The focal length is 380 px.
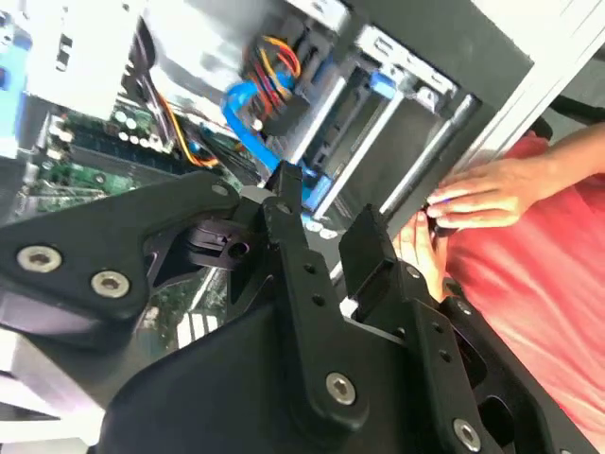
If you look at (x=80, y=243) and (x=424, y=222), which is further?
(x=424, y=222)

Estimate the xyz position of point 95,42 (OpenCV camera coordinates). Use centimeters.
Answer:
(-9.2, -8.2, 16.6)

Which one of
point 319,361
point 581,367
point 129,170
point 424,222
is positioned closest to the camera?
point 319,361

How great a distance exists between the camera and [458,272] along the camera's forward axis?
2.486 ft

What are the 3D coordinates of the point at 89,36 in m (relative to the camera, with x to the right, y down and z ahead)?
(-0.094, -0.084, 0.164)

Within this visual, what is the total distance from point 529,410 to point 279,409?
0.195 ft

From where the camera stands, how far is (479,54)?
22.1 cm

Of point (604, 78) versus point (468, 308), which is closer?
point (468, 308)

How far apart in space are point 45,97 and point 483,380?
210 mm

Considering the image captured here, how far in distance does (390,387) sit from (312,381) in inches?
0.90

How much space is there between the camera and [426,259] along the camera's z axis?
553 mm

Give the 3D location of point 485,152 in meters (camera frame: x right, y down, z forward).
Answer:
(0.264, -0.104, 0.533)

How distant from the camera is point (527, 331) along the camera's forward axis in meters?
0.647

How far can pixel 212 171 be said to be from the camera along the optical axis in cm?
38.2

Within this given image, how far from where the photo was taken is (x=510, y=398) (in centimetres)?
8.9

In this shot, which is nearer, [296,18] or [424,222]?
[296,18]

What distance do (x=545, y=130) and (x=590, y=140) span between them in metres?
0.498

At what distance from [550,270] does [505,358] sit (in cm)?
64.3

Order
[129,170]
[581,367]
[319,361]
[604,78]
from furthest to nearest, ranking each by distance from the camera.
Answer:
[604,78] → [581,367] → [129,170] → [319,361]

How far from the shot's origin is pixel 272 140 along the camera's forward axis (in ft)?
0.967

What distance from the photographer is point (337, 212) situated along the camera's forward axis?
32.2 cm

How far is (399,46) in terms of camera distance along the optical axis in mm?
207

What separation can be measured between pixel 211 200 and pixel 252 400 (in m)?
0.056
